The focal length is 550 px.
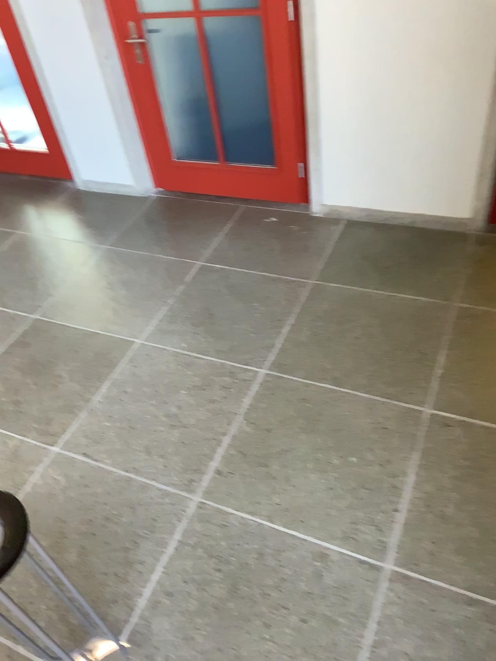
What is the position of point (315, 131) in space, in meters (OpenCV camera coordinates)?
(0.38, -1.07, 3.06)

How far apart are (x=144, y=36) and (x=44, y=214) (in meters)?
1.42

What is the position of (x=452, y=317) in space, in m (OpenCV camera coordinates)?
(0.97, -0.03, 2.60)

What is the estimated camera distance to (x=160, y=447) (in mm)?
2285

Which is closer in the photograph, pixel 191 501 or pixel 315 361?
pixel 191 501

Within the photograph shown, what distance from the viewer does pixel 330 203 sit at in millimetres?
3334

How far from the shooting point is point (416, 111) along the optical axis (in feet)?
9.10

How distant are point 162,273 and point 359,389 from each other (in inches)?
54.8

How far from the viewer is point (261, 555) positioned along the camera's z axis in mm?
1893

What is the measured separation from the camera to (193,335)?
109 inches

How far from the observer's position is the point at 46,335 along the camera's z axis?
9.57ft

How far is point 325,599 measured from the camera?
176 centimetres

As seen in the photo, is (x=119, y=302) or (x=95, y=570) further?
(x=119, y=302)

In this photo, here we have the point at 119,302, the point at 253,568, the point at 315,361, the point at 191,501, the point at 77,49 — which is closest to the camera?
the point at 253,568

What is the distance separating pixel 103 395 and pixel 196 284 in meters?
0.85

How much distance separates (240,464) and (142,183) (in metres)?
2.37

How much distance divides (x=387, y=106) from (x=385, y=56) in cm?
24

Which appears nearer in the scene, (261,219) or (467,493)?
(467,493)

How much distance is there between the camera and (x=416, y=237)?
10.2 ft

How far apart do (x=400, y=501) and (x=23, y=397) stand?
5.76ft

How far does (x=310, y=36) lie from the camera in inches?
108

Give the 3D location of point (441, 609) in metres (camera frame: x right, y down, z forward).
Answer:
(0.60, 0.88, 1.69)

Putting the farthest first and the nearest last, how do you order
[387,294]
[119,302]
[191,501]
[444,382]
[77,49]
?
[77,49] → [119,302] → [387,294] → [444,382] → [191,501]
